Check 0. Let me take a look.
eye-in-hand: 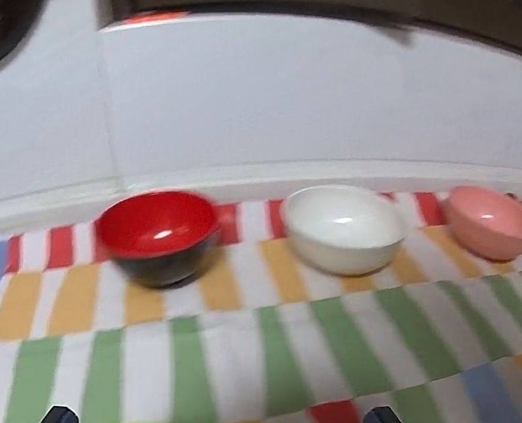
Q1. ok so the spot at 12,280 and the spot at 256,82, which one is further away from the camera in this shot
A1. For the spot at 12,280 versus the spot at 256,82, the deeper object is the spot at 256,82.

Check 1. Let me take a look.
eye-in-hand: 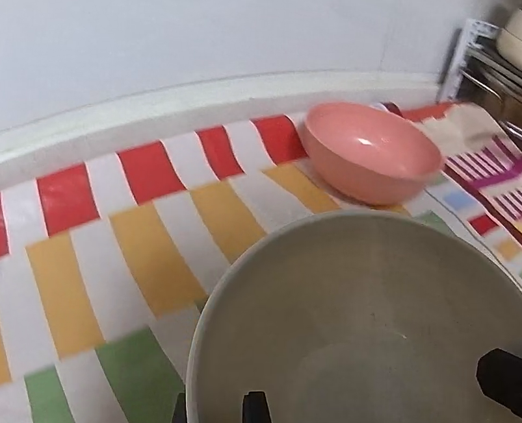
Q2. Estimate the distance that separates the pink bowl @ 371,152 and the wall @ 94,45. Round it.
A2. Taking depth into account, the pink bowl @ 371,152 and the wall @ 94,45 are 10 inches apart.

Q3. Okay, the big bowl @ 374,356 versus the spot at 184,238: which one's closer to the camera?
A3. Of the two, the big bowl @ 374,356 and the spot at 184,238, the one nearest the camera is the big bowl @ 374,356.

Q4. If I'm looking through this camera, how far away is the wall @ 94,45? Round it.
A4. In this image, the depth of the wall @ 94,45 is roughly 11 inches.

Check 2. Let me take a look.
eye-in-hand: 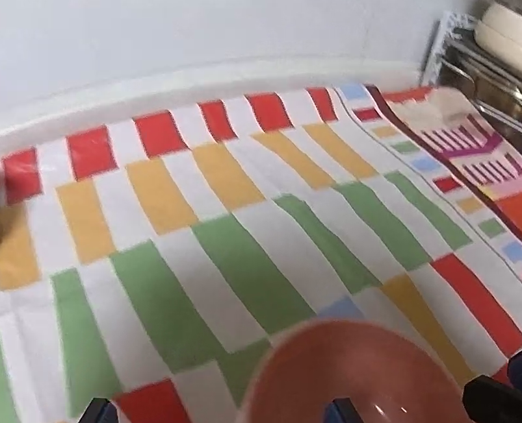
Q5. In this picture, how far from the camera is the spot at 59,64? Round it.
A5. Seen from the camera, the spot at 59,64 lies at a depth of 13 inches.

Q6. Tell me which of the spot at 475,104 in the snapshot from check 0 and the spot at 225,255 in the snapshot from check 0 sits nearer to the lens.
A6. For the spot at 475,104 in the snapshot from check 0 versus the spot at 225,255 in the snapshot from check 0, closer to the camera is the spot at 225,255 in the snapshot from check 0.

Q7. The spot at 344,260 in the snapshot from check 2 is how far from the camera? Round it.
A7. Along the camera's viewing axis, the spot at 344,260 in the snapshot from check 2 is 12 inches out.

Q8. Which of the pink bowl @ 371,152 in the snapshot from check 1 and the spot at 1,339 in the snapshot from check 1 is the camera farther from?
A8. Seen from the camera, of the pink bowl @ 371,152 in the snapshot from check 1 and the spot at 1,339 in the snapshot from check 1 the further one is the pink bowl @ 371,152 in the snapshot from check 1.

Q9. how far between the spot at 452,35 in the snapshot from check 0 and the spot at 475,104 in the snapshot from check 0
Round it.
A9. In the real scene, the spot at 452,35 in the snapshot from check 0 and the spot at 475,104 in the snapshot from check 0 are separated by 4 inches, point to point.

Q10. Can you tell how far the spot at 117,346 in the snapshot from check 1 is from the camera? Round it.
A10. From the lens, the spot at 117,346 in the snapshot from check 1 is about 8 inches away.

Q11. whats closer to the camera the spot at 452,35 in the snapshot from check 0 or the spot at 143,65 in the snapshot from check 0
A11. When the spot at 452,35 in the snapshot from check 0 and the spot at 143,65 in the snapshot from check 0 are compared by distance to the camera, the closer is the spot at 143,65 in the snapshot from check 0.

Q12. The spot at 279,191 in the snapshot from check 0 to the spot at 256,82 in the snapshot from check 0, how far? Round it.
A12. As the crow flies, the spot at 279,191 in the snapshot from check 0 to the spot at 256,82 in the snapshot from check 0 is 5 inches.

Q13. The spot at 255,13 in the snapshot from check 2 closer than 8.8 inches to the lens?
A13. No.

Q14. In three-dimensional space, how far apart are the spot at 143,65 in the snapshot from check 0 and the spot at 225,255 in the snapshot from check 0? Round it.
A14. The distance from the spot at 143,65 in the snapshot from check 0 to the spot at 225,255 in the snapshot from check 0 is 9 inches.

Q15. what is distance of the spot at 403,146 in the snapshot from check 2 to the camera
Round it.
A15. From where the picture was taken, the spot at 403,146 in the snapshot from check 2 is about 18 inches away.

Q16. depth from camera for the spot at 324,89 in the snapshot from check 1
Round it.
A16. The distance between the lens and the spot at 324,89 in the snapshot from check 1 is 16 inches.

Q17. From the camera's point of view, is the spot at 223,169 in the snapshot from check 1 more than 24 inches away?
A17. No.

